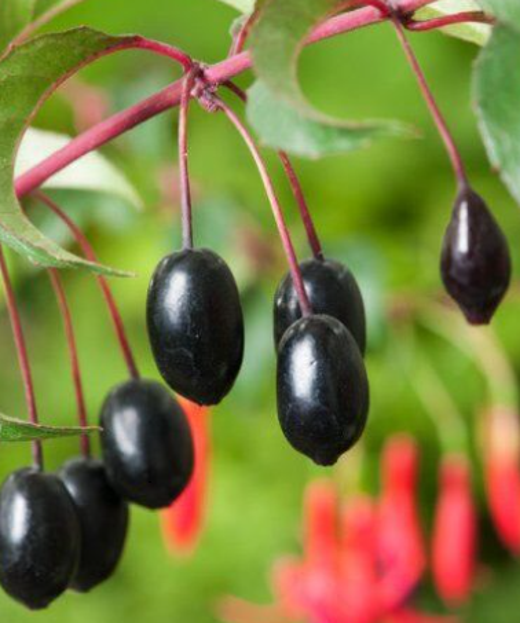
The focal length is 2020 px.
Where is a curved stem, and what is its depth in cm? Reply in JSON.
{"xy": [273, 204], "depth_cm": 23.9}
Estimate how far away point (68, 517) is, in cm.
26.1
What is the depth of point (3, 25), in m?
0.27
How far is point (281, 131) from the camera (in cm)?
21.3
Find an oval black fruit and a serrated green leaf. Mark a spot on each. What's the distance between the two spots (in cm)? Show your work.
Oval black fruit: pixel (196, 325), depth ≈ 23.8 cm
Serrated green leaf: pixel (308, 129), depth ≈ 21.1 cm
Offset across the image ≈ 2.4 cm
Depth offset = 23.8 - 21.1 = 2.7 cm
Straight-line distance = sqrt(offset across the image^2 + depth offset^2) = sqrt(2.4^2 + 2.7^2) = 3.6 cm
